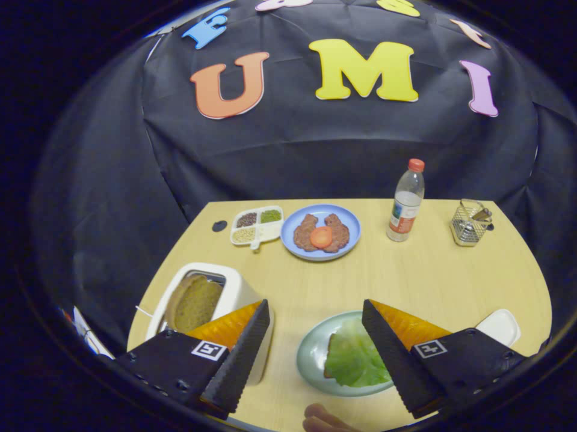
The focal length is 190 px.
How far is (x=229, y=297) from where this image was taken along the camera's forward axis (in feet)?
0.681

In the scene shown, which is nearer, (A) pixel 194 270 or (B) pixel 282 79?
(A) pixel 194 270

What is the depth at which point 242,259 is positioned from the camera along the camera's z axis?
0.475 metres

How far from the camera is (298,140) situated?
0.648 metres

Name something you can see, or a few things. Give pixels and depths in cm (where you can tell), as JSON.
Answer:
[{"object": "white tray", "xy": [499, 326]}, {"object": "wire basket", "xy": [470, 223]}, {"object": "water bottle", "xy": [406, 201]}, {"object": "blue plate", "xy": [349, 225], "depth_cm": 49.3}, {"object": "white toaster", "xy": [234, 289], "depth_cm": 21.8}, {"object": "green lettuce leaf", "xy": [355, 360], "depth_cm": 20.1}]

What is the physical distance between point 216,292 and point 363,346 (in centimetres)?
24.2

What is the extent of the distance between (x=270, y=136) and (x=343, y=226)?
452 mm

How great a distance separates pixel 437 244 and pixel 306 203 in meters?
0.427

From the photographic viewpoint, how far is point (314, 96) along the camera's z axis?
532 mm

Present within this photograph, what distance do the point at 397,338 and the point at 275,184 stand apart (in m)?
0.737

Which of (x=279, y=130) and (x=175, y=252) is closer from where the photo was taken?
(x=175, y=252)

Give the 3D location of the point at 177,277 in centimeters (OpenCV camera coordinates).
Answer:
(-17.3, 10.3, 24.3)

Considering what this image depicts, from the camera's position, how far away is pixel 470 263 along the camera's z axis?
0.301 m

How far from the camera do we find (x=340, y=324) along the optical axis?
0.273 m

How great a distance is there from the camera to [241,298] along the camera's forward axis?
8.61 inches

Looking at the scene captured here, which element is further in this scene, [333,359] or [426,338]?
[333,359]

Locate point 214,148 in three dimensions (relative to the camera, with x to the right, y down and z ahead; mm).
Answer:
(-304, -306, 687)

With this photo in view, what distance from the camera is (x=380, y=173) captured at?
0.653m
